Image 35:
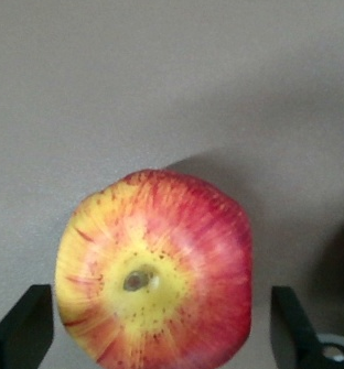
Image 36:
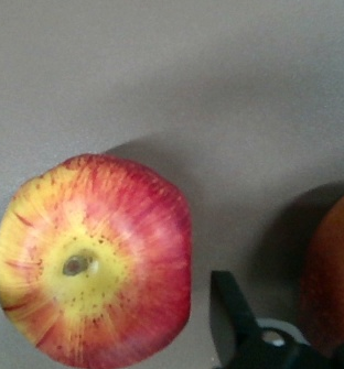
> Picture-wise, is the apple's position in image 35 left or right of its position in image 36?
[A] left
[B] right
B
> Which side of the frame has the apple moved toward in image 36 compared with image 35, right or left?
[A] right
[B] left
B
